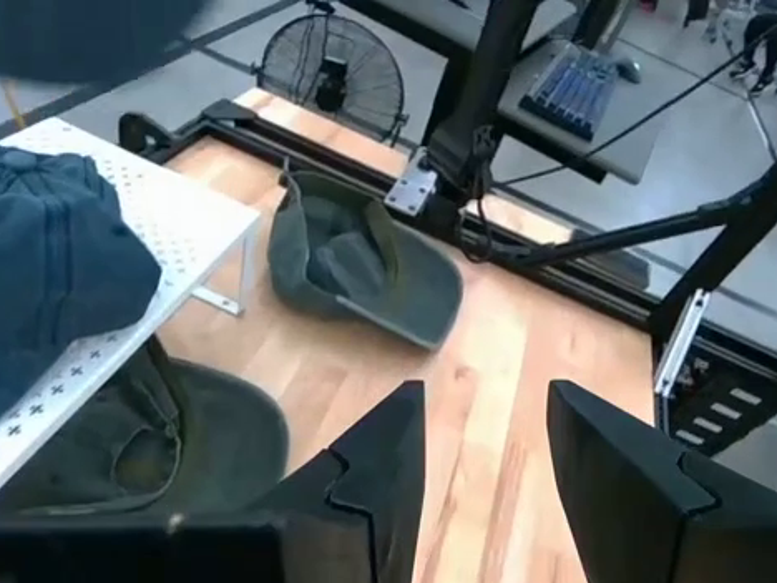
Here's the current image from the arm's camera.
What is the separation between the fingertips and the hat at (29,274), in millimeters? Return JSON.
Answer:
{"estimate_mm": 279}
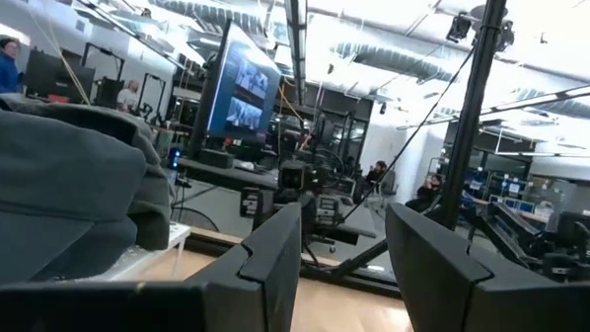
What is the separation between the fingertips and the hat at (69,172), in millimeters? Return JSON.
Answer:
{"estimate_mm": 225}
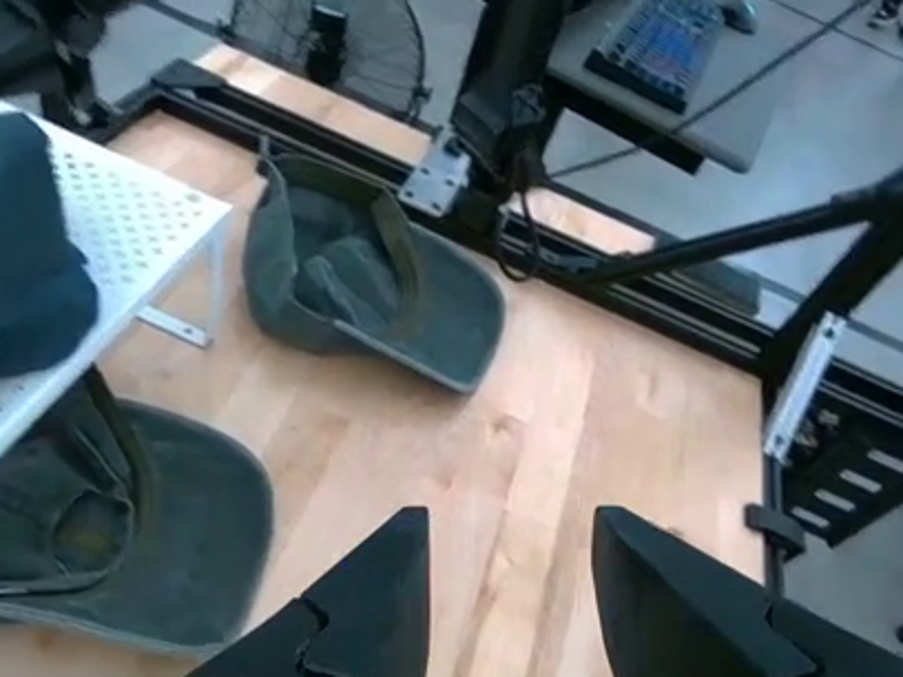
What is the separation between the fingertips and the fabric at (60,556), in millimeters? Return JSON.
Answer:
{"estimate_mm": 418}
